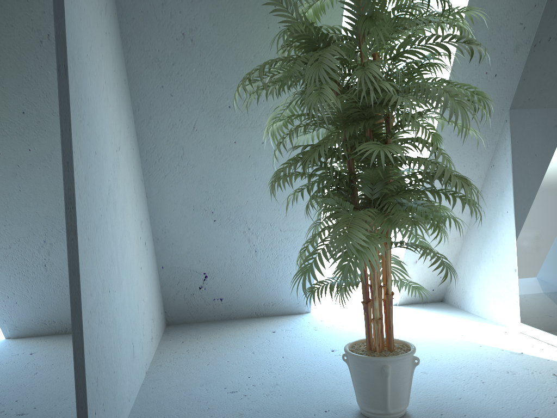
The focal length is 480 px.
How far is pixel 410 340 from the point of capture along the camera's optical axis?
290 centimetres

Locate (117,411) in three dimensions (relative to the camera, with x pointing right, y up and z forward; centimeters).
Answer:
(-62, -78, 185)

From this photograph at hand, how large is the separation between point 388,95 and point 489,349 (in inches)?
69.3

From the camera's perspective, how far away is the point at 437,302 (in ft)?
12.9

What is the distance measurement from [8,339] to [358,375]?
4.31 feet

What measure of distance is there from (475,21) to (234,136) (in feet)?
4.75

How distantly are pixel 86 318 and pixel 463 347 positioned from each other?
210 cm

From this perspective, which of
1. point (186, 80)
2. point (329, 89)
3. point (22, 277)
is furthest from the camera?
point (186, 80)

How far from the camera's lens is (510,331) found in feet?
9.78

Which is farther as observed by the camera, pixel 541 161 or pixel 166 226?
pixel 166 226

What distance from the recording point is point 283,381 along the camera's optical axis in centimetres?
234

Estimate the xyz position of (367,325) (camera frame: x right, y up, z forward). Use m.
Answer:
(0.36, -0.47, 1.94)

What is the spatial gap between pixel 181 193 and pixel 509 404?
2044 millimetres

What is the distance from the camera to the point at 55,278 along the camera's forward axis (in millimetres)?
1277

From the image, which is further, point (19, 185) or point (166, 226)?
point (166, 226)

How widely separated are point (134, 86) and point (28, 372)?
1799 millimetres

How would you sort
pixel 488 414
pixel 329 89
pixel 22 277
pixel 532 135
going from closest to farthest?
pixel 22 277
pixel 329 89
pixel 488 414
pixel 532 135

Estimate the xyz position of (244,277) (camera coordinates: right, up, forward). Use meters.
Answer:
(-0.25, -0.49, 3.48)

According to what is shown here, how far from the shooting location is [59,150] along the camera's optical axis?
137 cm

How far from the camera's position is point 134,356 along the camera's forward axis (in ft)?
7.44

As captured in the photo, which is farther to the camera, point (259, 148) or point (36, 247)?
point (259, 148)

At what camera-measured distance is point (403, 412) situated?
6.21 ft

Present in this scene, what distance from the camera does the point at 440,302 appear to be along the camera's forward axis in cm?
393
